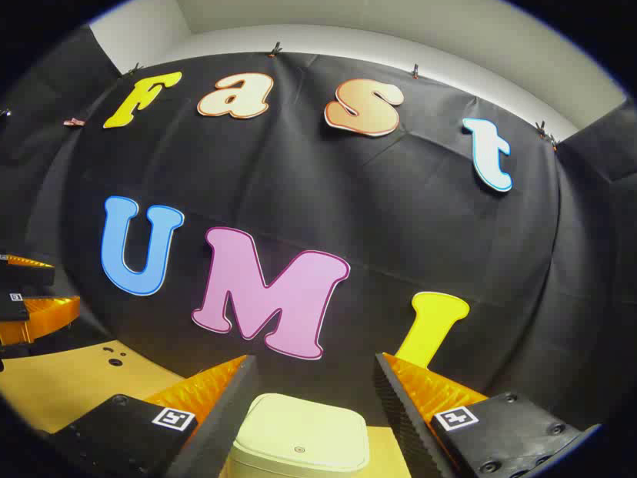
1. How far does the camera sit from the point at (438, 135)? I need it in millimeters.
About 549 mm from the camera.
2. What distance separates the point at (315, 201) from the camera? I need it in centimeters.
That's 55.5 cm.
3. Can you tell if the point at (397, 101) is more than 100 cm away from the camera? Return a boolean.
false
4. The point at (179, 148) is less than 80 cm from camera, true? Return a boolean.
true
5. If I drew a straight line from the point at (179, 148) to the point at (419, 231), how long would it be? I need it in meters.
Looks like 0.680 m.
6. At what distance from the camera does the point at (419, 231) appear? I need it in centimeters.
Approximately 53.1 cm.
